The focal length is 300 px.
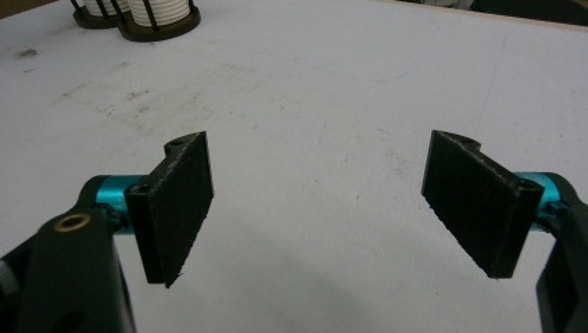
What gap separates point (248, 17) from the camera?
16.20 inches

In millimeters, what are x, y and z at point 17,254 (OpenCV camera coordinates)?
(-59, 19, 64)

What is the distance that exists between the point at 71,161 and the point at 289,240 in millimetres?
184

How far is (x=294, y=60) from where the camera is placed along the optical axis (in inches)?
12.53

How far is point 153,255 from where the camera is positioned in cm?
7.3

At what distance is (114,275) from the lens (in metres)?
0.053

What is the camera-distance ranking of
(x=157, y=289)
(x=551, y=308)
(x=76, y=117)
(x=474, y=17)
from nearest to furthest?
(x=551, y=308), (x=157, y=289), (x=76, y=117), (x=474, y=17)

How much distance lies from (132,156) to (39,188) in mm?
64

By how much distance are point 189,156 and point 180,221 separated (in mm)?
21

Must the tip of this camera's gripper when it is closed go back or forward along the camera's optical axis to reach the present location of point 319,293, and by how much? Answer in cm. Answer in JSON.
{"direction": "forward", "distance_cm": 3.8}

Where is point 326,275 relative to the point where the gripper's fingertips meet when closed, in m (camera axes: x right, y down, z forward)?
(0.008, 0.050, 0.044)

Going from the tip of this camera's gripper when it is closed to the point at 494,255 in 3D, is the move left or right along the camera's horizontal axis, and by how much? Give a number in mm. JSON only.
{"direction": "right", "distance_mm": 43}

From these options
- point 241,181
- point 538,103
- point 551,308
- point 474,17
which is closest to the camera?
point 551,308

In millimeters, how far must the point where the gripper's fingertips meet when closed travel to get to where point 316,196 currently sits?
81

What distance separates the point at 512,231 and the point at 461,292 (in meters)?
0.092

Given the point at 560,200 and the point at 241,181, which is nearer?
the point at 560,200

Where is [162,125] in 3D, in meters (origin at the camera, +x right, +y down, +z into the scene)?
(-0.110, -0.034, 0.254)

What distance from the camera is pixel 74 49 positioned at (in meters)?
0.375

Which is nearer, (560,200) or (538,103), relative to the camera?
(560,200)

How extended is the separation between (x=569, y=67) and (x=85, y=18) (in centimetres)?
57.9

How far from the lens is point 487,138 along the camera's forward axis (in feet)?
0.720

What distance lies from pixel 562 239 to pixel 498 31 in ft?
1.182

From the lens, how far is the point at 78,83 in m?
0.314

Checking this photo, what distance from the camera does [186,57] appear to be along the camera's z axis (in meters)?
0.340

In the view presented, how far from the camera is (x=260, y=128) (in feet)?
0.797

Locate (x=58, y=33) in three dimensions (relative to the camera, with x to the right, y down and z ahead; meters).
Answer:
(-0.325, -0.183, 0.414)

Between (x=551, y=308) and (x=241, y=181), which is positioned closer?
(x=551, y=308)
